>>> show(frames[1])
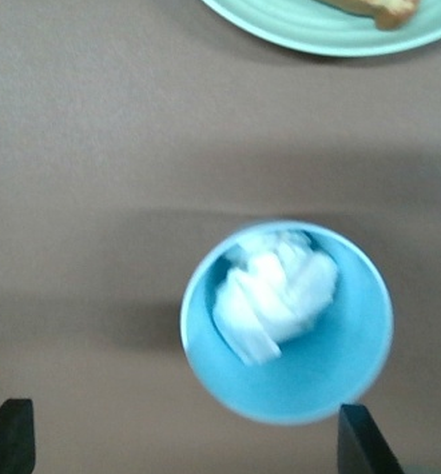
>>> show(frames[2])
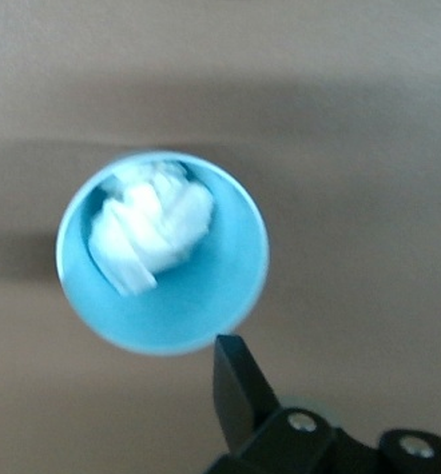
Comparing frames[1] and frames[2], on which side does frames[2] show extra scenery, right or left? right
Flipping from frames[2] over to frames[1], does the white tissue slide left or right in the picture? right
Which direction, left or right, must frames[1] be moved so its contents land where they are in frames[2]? left
